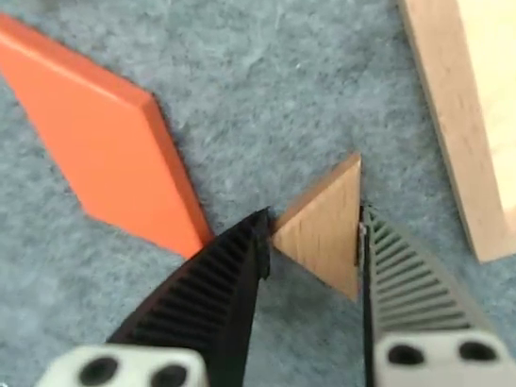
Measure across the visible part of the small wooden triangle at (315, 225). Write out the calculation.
Actual span ≈ 2.2 cm
Opposite edges: (275, 225), (358, 226)
Span in pixels = √((358 - 275)² + (226 - 225)²) = 83 px
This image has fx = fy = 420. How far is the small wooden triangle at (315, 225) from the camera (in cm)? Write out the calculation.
Distance from the camera = focal length × actual span / span in pixels = 420 × 2.2 / 83 = 11.1 cm
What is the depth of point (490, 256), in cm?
11.7
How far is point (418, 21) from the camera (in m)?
0.08
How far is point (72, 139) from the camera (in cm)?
9.4
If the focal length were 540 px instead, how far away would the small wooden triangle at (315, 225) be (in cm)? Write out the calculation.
Distance from the camera = focal length × actual span / span in pixels = 540 × 2.2 / 83 = 14.3 cm
